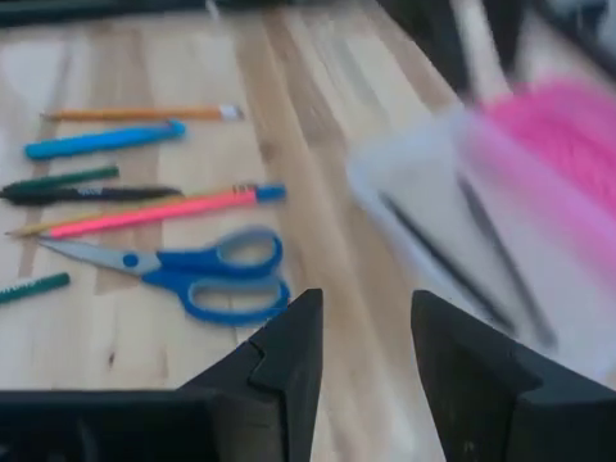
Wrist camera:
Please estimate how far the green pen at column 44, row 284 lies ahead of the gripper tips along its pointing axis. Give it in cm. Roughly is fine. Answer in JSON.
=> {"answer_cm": 16}
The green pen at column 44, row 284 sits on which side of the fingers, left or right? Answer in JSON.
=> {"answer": "left"}
